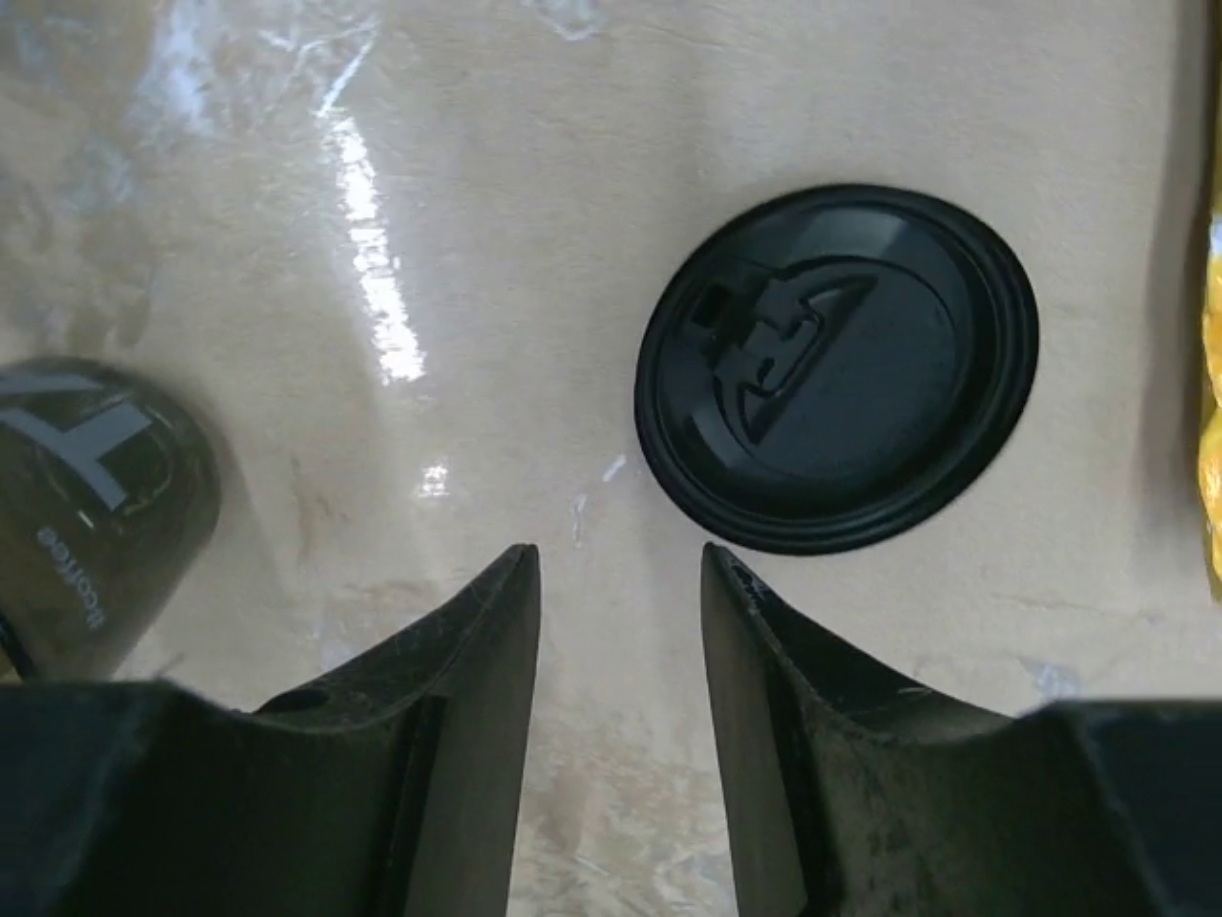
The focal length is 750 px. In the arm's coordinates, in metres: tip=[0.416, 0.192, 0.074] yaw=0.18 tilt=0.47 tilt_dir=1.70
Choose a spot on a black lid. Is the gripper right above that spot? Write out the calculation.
Black lid: at (837, 363)
Going straight down, the gripper lands at: (615, 445)
Offset right in the picture ≈ 0.054 m
Offset up in the picture ≈ 0.028 m
Picture right, in the arm's axes = (cos(yaw), sin(yaw)) = (cos(0.18), sin(0.18)) = (0.984, 0.179)
Picture up, in the arm's axes = (-sin(yaw), cos(yaw)) = (-0.179, 0.984)
Move = offset right * picture right + offset up * picture up = 0.054 * (0.984, 0.179) + 0.028 * (-0.179, 0.984) = (0.048, 0.037) m
Goal = tip + move = (0.416, 0.192) + (0.048, 0.037) = (0.464, 0.229) m
Distance to move = sqrt(0.048^2 + 0.037^2) = 0.061 m
Lined up (within 0.02 m)? 0.061 >= 0.02, so no
